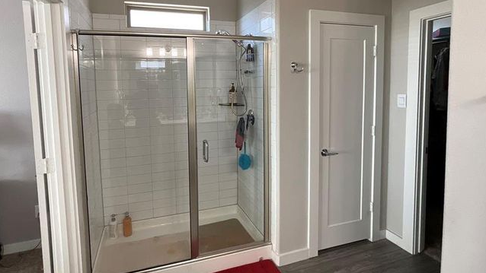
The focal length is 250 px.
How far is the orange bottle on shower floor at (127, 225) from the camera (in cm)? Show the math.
Endpoints: (126, 211), (128, 237)
Real size: about 26.9 cm
Apparent size = sqrt((128 - 126)^2 + (237 - 211)^2) = 26 px
Depth = focal length * real size / apparent size = 250 * 26.9 / 26 = 258.7 cm
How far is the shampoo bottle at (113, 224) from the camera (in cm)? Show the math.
Endpoints: (112, 213), (113, 238)
Real size: about 25.9 cm
Apparent size = sqrt((113 - 112)^2 + (238 - 213)^2) = 25 px
Depth = focal length * real size / apparent size = 250 * 25.9 / 25 = 259.0 cm
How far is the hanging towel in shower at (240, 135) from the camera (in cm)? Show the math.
Endpoints: (241, 116), (239, 150)
Real size: about 37.6 cm
Apparent size = sqrt((241 - 239)^2 + (150 - 116)^2) = 34 px
Depth = focal length * real size / apparent size = 250 * 37.6 / 34 = 276.5 cm
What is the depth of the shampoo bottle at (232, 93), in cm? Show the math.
Endpoints: (232, 82), (232, 104)
Real size: about 25.9 cm
Apparent size = 104 - 82 = 22 px
Depth = focal length * real size / apparent size = 250 * 25.9 / 22 = 294.3 cm
